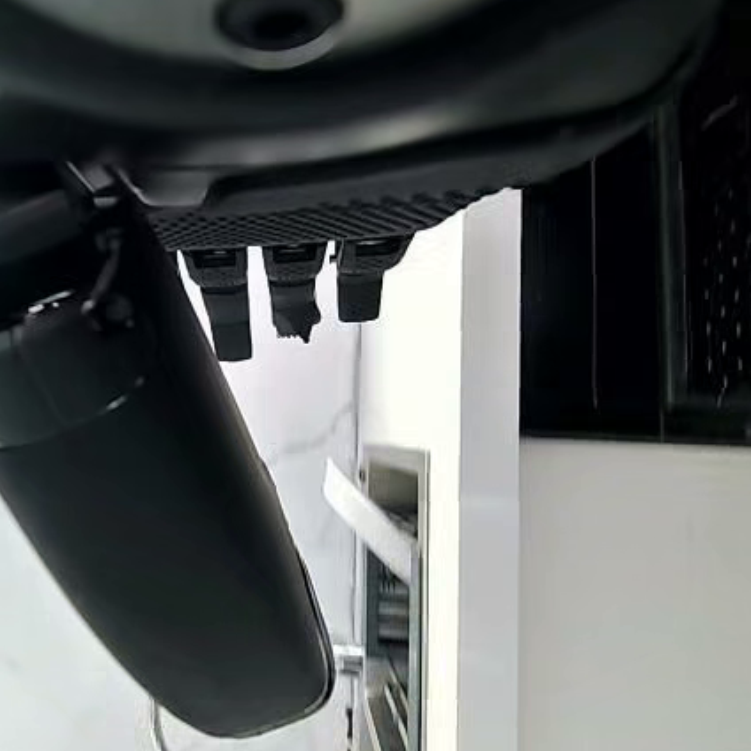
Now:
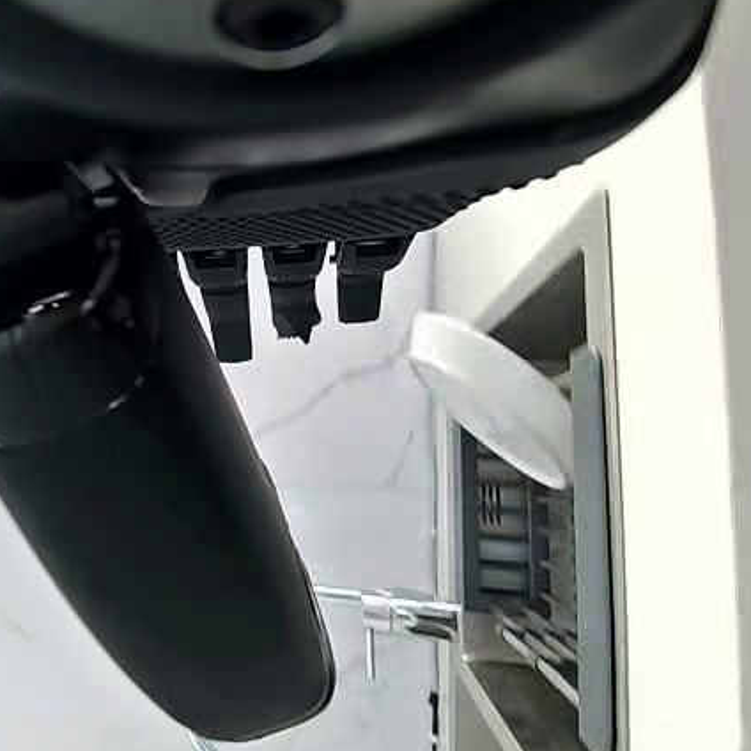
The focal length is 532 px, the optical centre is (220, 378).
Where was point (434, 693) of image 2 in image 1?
[350, 711]
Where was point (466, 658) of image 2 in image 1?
[366, 692]
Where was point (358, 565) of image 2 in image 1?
hidden
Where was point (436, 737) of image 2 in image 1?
[350, 744]
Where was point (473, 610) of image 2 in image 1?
[372, 655]
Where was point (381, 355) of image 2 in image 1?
[320, 428]
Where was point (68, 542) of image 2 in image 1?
on the gripper
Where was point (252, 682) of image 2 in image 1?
on the gripper
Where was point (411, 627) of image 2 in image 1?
hidden
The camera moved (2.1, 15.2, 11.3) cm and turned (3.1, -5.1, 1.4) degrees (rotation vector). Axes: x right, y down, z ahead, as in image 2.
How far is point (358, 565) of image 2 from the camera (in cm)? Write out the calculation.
Match in image 1: hidden, so can't triangulate
Depth ~ 68.6 cm
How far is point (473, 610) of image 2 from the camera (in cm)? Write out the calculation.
Match in image 1: (372, 655)
Lens distortion: small
Corrected for the turn = (372, 655) rotated by (-3.1, 5.1, -1.4) degrees = (438, 698)
Parallax in y = 698 - 610 = 88 px
Pixels from centre = 698 - 378 = 320 px
Depth = (focal length * move down - pixels from centre * move ahead) / parallax = (532 * 15.2 - 320 * 11.3) / 88 = (8086.4 - 3616) / 88 = 4470.4 / 88 = 50.8 cm
